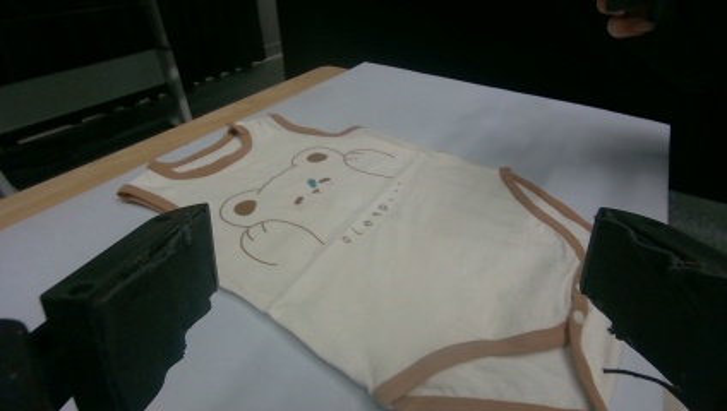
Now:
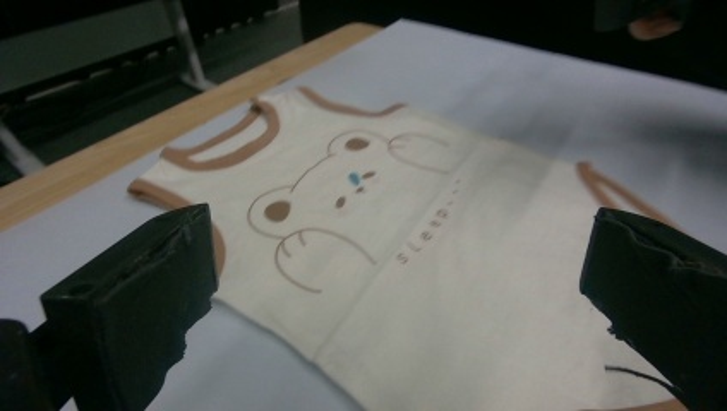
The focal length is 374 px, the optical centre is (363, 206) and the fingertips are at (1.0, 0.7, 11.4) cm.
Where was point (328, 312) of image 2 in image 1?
[280, 278]
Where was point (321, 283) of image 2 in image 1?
[277, 258]
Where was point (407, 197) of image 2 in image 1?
[355, 196]
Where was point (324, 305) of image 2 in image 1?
[278, 274]
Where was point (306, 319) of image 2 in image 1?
[261, 283]
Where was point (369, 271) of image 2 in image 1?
[318, 249]
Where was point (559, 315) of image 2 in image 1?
[470, 277]
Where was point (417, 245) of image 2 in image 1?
[360, 230]
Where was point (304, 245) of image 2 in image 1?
[265, 232]
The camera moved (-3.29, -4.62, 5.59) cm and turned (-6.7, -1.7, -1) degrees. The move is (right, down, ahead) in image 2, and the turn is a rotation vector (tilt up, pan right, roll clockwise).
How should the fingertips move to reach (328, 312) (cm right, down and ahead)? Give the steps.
Match in image 1: (280, 278)
Lens distortion: small
With the camera's turn undone = (280, 278) rotated by (6.7, 1.7, 1) degrees = (292, 232)
Parallax in y = 232 - 312 = -80 px
Pixels from centre = 232 - 206 = 26 px
Depth = (focal length * move down - pixels from centre * move ahead) / parallax = (374 * (-4.62) - 26 * 5.59) / (-80) = (-1727.88 - 145.34) / (-80) = -1873.22 / (-80) = 23.4 cm
Right of the camera = (x - centre x) * depth / focal length = (328 - 363) * 23.4 / 374 = -2.2 cm
Down from the camera = (y - centre y) * depth / focal length = (312 - 206) * 23.4 / 374 = 6.6 cm
Offset = (right, down, depth) - fingertips = (-2.2, 6.6, 23.4) - (1.0, 0.7, 11.4) = (-3.2, 5.9, 12.0) cm
Would closing now pinch that exact spot? no
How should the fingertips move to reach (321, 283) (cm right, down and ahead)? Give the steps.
Match in image 1: (277, 258)
Lens distortion: small
With the camera's turn undone = (277, 258) rotated by (6.7, 1.7, 1) degrees = (289, 212)
Parallax in y = 212 - 283 = -71 px
Pixels from centre = 212 - 206 = 6 px
Depth = (focal length * move down - pixels from centre * move ahead) / parallax = (374 * (-4.62) - 6 * 5.59) / (-71) = (-1727.88 - 33.54) / (-71) = -1761.42 / (-71) = 24.8 cm
Right of the camera = (x - centre x) * depth / focal length = (321 - 363) * 24.8 / 374 = -2.8 cm
Down from the camera = (y - centre y) * depth / focal length = (283 - 206) * 24.8 / 374 = 5.1 cm
Offset = (right, down, depth) - fingertips = (-2.8, 5.1, 24.8) - (1.0, 0.7, 11.4) = (-3.8, 4.4, 13.4) cm
Would closing now pinch that exact spot? no
